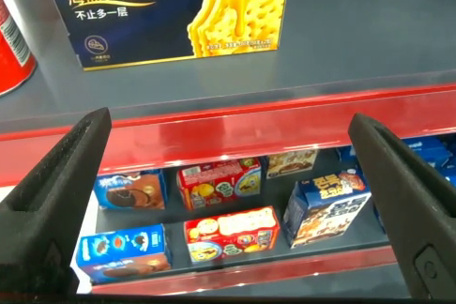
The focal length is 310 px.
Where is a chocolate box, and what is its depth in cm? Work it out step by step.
Pixel: (227, 235)
Edges: (187, 243), (279, 226)
Apparent size = sqrt((279 - 187)**2 + (243 - 226)**2) = 94 px
Actual size ~ 14.2 cm
Distance = focal length * actual size / apparent size = 310 * 14.2 / 94 = 46.8 cm
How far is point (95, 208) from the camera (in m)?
0.582
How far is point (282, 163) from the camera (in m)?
0.588
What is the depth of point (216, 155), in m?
0.221
